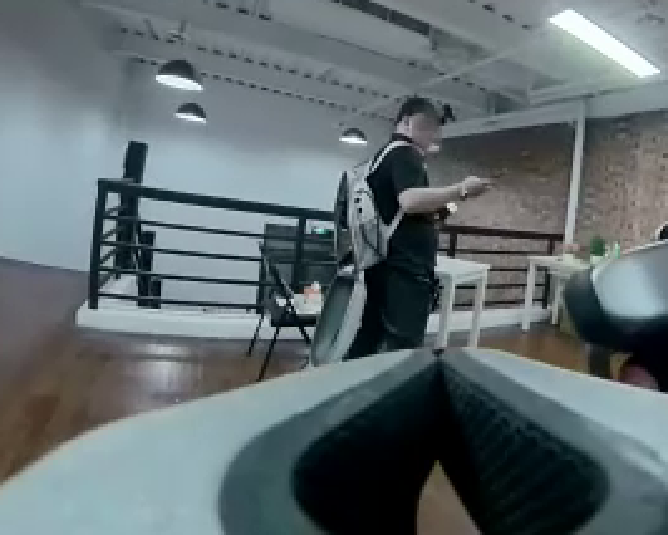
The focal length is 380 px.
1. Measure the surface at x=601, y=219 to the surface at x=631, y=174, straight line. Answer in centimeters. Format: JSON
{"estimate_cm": 60.1}
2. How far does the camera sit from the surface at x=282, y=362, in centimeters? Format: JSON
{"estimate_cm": 260.6}
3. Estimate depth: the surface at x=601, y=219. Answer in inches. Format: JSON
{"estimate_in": 133.5}
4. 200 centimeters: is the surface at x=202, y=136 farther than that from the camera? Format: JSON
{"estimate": true}
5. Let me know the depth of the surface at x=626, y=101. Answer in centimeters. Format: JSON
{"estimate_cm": 292.4}
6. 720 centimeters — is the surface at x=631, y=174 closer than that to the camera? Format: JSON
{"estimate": true}
